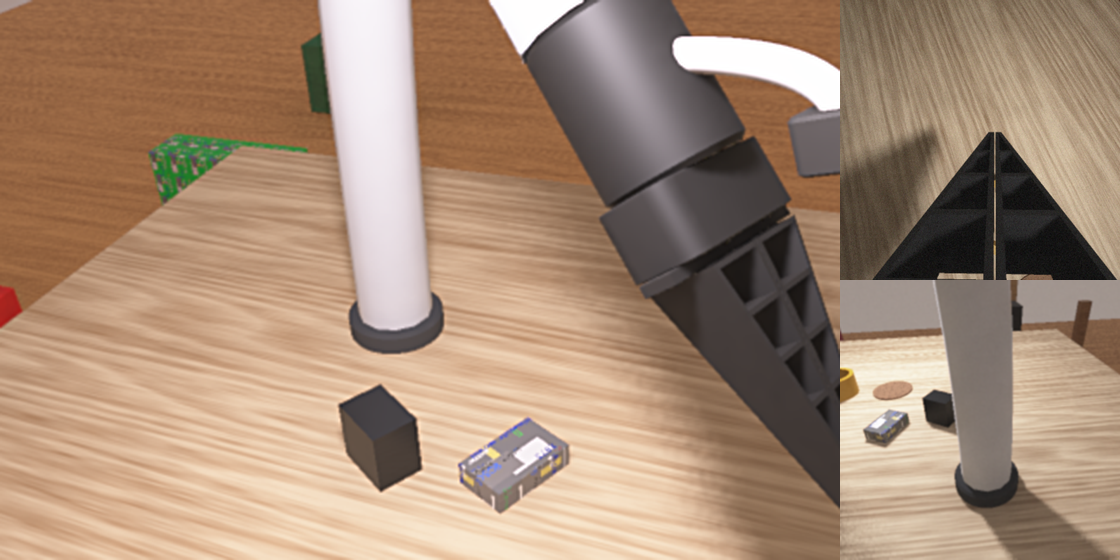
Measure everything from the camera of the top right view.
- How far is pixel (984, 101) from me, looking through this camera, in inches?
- about 14.4 in
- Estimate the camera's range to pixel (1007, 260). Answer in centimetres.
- about 8.1 cm
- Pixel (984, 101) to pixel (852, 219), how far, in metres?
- about 0.261 m
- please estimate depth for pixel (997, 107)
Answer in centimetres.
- about 36.4 cm
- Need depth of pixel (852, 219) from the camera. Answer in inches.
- about 12.3 in
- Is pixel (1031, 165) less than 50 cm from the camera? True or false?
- true
